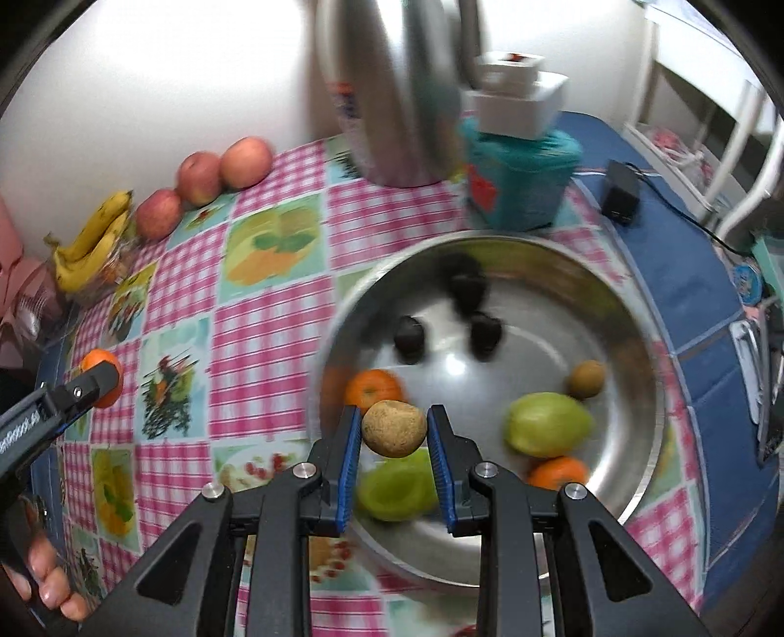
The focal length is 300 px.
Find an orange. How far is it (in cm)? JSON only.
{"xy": [371, 385], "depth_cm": 17.5}
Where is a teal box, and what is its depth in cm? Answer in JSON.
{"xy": [518, 180], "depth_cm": 17.5}
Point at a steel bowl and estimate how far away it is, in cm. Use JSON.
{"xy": [562, 317], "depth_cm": 19.6}
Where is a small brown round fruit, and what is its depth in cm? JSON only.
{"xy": [393, 425], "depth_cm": 11.0}
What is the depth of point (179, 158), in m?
0.306
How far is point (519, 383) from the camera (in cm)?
18.8
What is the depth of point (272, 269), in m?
0.259
